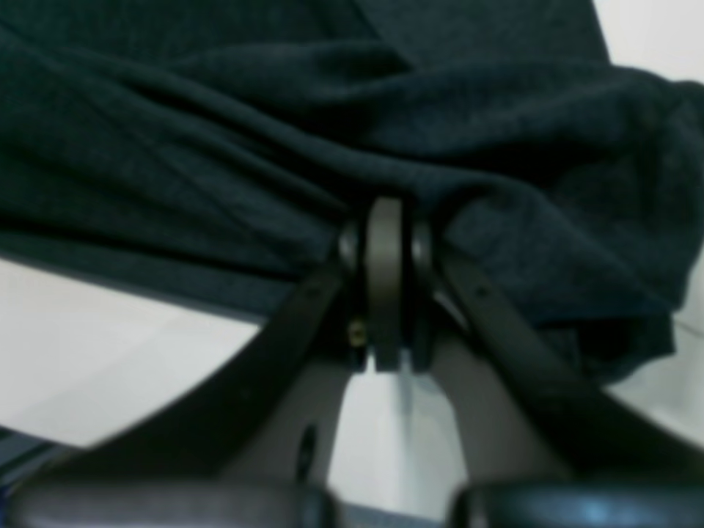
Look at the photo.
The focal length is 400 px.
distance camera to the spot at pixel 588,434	4.8cm.
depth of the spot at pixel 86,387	13.2cm.
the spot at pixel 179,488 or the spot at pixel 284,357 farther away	The spot at pixel 284,357.
